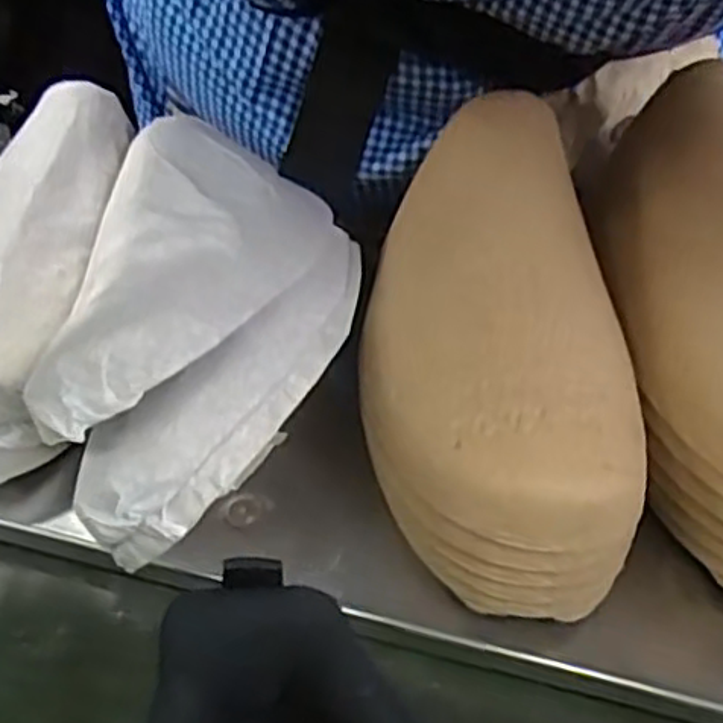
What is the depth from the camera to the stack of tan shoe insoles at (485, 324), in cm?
33.1
